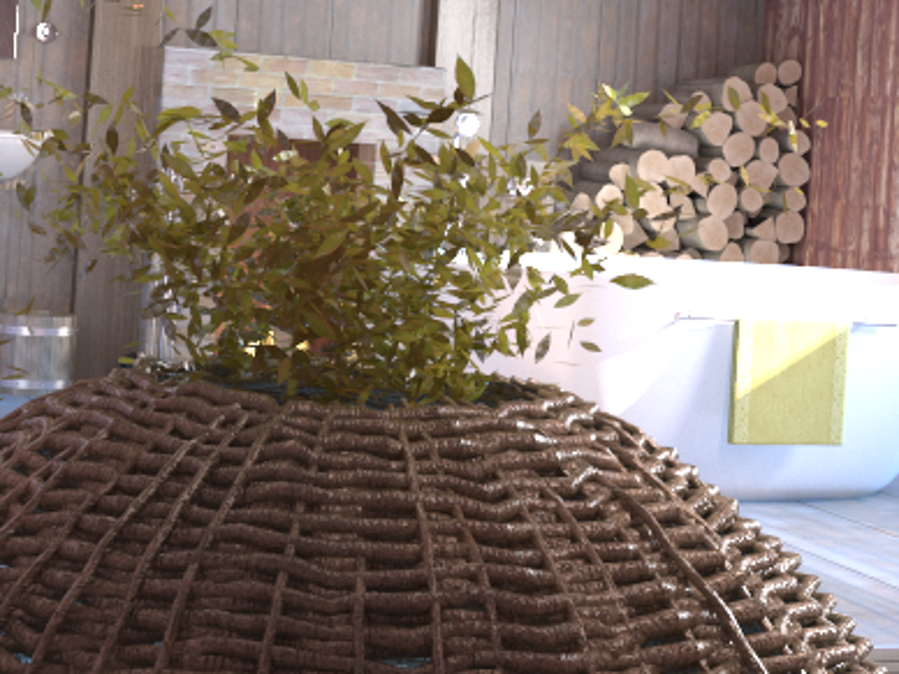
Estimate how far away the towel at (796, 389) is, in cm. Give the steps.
Opposite edges: (788, 320), (788, 444)
True size ≈ 34.6 cm
Size in the image = 444 - 320 = 124 px
Focal length ≈ 2050 px
Distance = focal length · true size / size in the image = 2050 · 34.6 / 124 = 572.0 cm
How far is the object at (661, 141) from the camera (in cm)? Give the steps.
Opposite edges: (630, 142), (700, 148)
True size ≈ 28.1 cm
Size in the image = √((700 - 630)² + (148 - 142)²) = 70 px
Distance = focal length · true size / size in the image = 2050 · 28.1 / 70 = 822.9 cm
